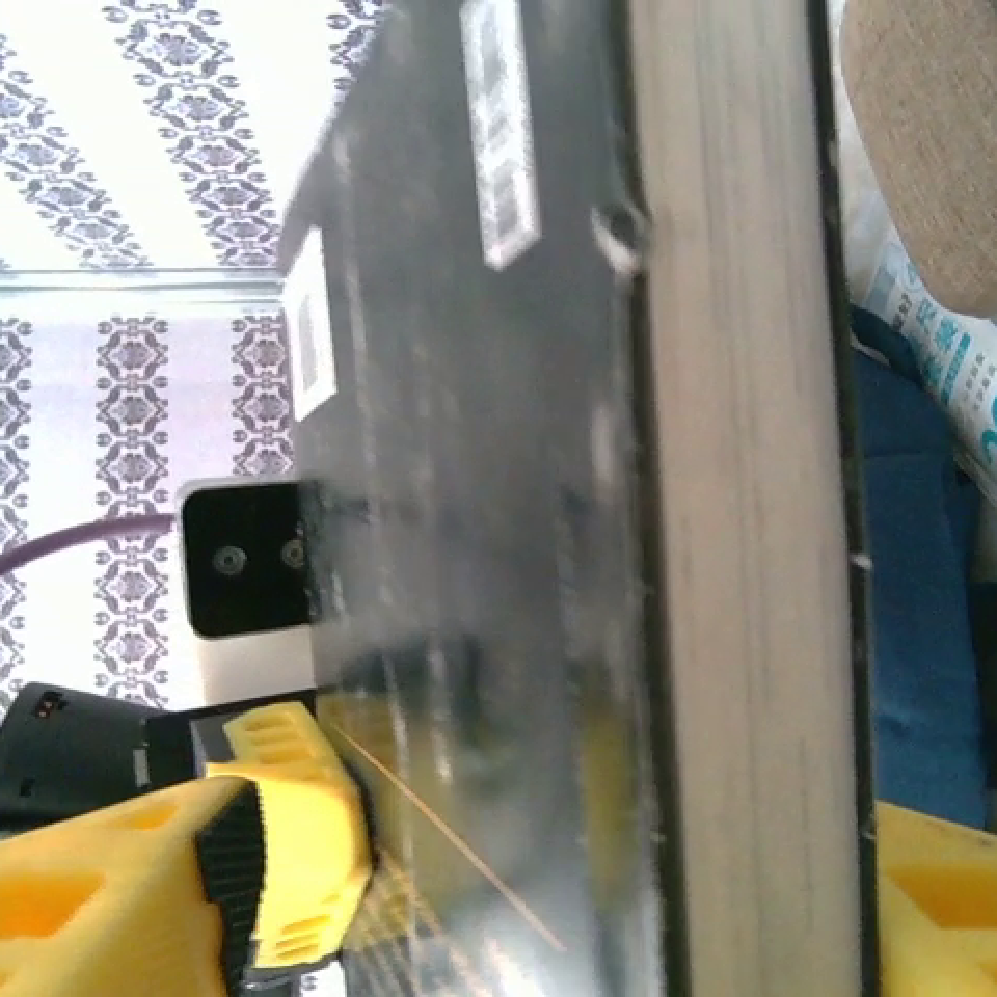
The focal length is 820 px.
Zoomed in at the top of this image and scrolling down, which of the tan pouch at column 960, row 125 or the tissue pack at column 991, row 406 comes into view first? the tan pouch
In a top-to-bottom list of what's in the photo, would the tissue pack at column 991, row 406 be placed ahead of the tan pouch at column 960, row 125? no
